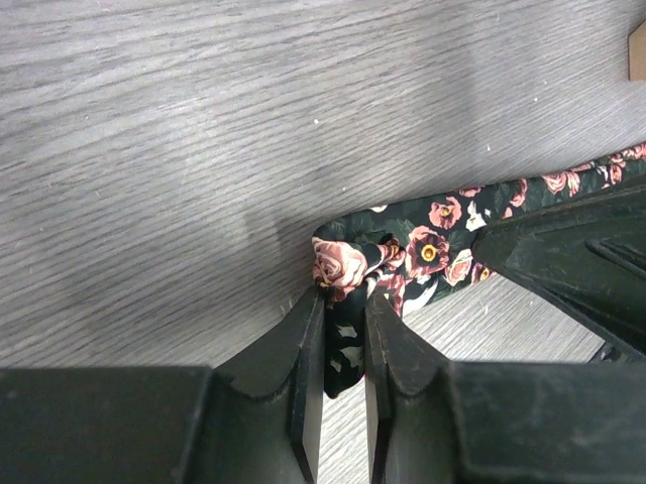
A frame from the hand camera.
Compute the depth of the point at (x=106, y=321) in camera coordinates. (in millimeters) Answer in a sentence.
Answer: The range from the camera to the point at (x=106, y=321) is 118 mm.
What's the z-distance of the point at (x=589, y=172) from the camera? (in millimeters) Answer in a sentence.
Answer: The point at (x=589, y=172) is at a depth of 241 mm.
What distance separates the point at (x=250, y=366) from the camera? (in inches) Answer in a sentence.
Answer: Relative to the camera, the point at (x=250, y=366) sits at a depth of 3.2 in.
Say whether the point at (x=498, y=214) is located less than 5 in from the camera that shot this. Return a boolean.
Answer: false
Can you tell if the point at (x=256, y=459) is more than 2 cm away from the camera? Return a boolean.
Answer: true
